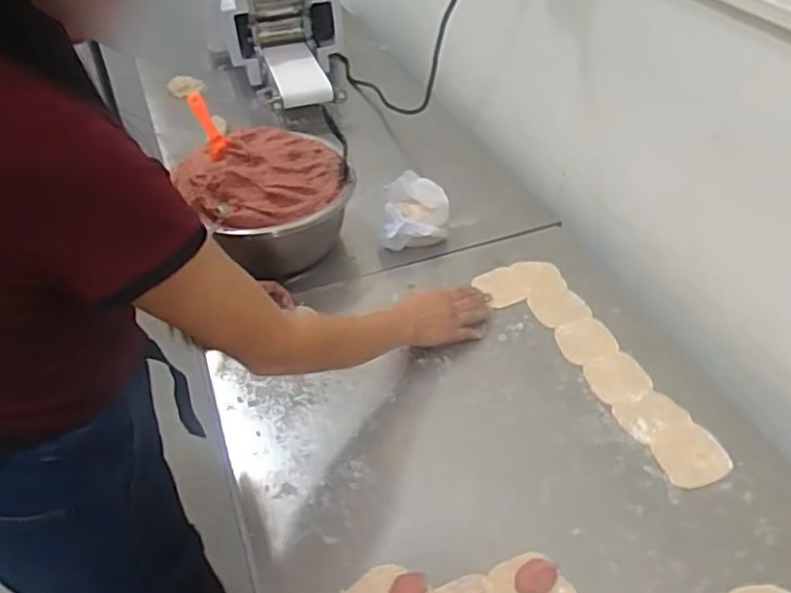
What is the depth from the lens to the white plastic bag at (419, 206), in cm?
107.5
